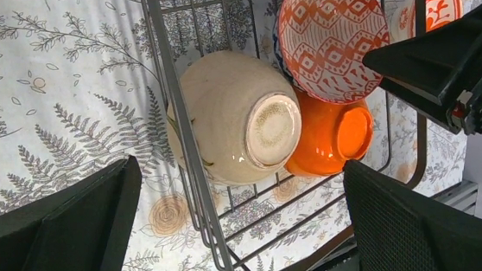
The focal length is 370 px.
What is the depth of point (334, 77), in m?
0.316
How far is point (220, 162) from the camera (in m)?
0.275
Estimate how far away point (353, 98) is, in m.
0.322
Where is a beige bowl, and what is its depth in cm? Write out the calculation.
Location: (241, 102)
Edges: (226, 51), (264, 178)
Apparent size = sqrt((264 - 226)^2 + (178 - 51)^2) = 133 px
Actual size: about 10.4 cm
Distance = focal length * actual size / apparent size = 370 * 10.4 / 133 = 28.9 cm
